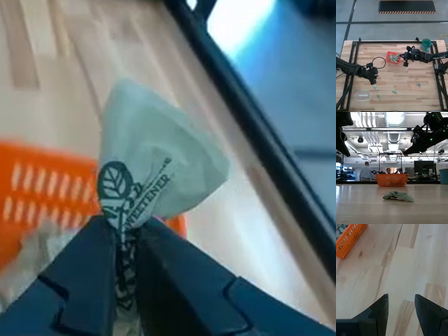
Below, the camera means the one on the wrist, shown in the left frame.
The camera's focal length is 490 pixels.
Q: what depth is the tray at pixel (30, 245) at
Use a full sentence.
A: Along the camera's viewing axis, the tray at pixel (30, 245) is 26.5 centimetres out.
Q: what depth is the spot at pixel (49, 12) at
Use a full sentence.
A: Along the camera's viewing axis, the spot at pixel (49, 12) is 48.8 centimetres out.
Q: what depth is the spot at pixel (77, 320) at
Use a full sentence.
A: Along the camera's viewing axis, the spot at pixel (77, 320) is 6.2 centimetres out.
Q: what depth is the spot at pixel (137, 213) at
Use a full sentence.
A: Along the camera's viewing axis, the spot at pixel (137, 213) is 11.2 centimetres out.
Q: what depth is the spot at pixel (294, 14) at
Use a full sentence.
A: Along the camera's viewing axis, the spot at pixel (294, 14) is 346.2 centimetres out.
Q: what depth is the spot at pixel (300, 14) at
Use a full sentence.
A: Along the camera's viewing axis, the spot at pixel (300, 14) is 349.6 centimetres out.
